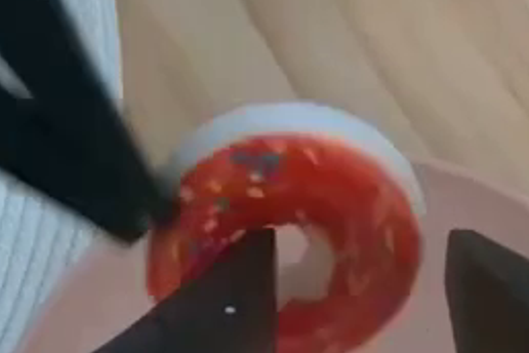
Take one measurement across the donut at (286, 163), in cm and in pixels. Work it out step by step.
True span ~ 4.3 cm
Edge pixels: (170, 161), (409, 293)
Span in the image = sqrt((409 - 170)**2 + (293 - 161)**2) = 273 px
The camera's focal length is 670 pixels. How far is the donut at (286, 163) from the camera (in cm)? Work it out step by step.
Distance = focal length * true span / span in the image = 670 * 4.3 / 273 = 10.6 cm
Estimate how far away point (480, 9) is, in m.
0.22
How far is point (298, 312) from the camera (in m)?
0.11
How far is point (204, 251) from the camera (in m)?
0.10
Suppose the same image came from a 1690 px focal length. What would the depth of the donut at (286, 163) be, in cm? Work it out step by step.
Distance = focal length * true span / span in the image = 1690 * 4.3 / 273 = 26.6 cm
